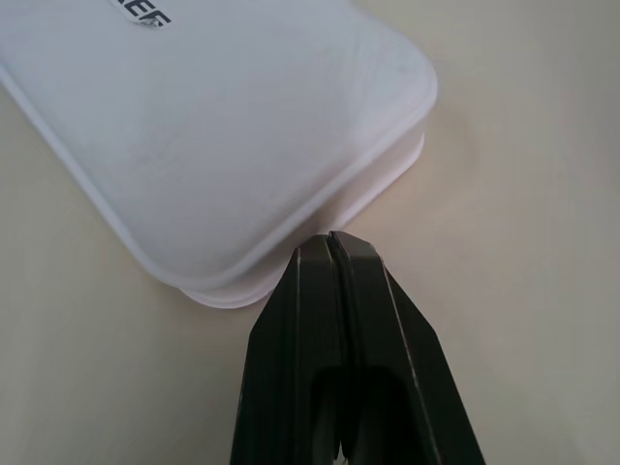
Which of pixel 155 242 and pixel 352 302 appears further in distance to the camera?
pixel 155 242

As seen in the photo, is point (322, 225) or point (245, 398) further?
point (322, 225)

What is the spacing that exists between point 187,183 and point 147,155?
14 millimetres

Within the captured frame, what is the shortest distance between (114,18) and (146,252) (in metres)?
0.082

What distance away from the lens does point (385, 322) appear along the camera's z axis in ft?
0.200

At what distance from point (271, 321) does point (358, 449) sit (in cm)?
2.5

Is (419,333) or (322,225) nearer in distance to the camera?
(419,333)

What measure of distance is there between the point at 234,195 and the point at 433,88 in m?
0.060

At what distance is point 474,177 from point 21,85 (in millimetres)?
141

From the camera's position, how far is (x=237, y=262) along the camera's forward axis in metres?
0.085

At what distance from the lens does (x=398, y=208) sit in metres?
0.112

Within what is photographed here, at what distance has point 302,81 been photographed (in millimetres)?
100

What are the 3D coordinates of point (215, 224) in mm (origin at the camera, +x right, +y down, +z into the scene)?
(-20, -2, 87)

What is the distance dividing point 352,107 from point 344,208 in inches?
0.99

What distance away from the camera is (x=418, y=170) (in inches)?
4.58

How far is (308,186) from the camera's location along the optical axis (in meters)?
0.087

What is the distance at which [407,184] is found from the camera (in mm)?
115

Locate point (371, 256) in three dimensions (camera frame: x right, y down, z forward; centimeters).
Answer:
(1.3, 0.5, 7.3)

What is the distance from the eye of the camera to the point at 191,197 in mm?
90

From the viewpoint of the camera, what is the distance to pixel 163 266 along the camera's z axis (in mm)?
86

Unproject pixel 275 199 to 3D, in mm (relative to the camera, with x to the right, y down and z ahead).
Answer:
(-7, -8, 88)
